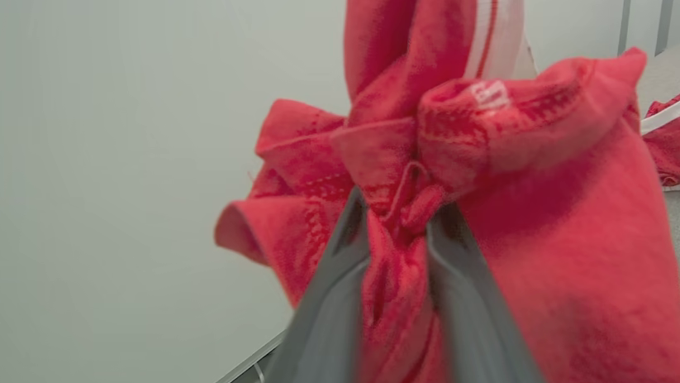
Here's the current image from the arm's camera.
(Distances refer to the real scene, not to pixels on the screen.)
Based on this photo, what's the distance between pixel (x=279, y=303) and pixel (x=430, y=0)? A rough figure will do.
approximately 71 centimeters

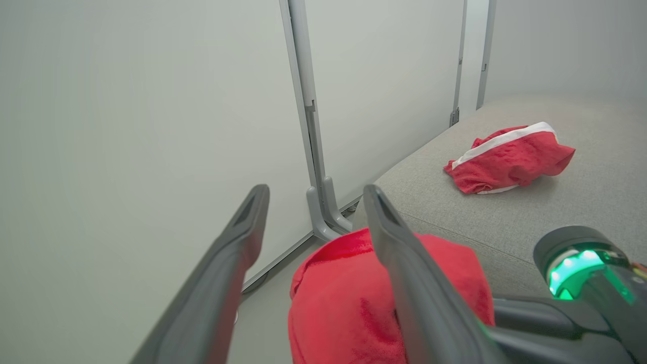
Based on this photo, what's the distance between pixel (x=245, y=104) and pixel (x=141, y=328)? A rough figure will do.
approximately 56 centimeters

